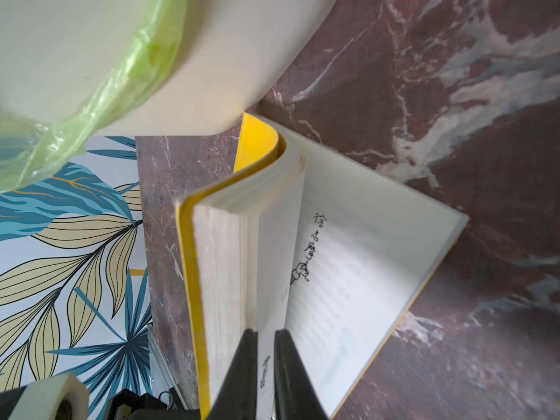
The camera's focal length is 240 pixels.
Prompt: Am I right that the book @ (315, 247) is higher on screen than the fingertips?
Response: Yes.

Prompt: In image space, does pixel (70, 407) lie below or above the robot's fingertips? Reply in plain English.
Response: In the photo, pixel (70, 407) is below the robot's fingertips.

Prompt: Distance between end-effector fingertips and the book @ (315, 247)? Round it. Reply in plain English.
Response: The gap is 7cm.

